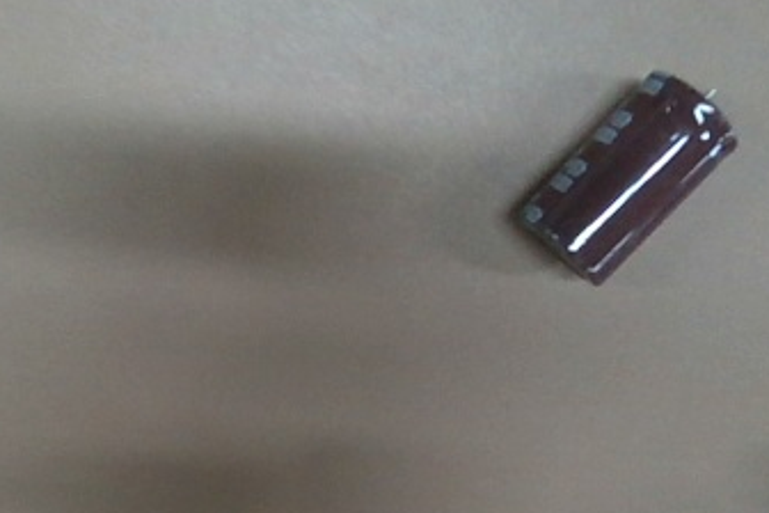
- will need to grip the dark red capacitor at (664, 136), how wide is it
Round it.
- 1 inch.
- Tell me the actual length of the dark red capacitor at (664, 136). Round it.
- 2 inches.
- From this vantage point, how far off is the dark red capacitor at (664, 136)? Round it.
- 9 inches.
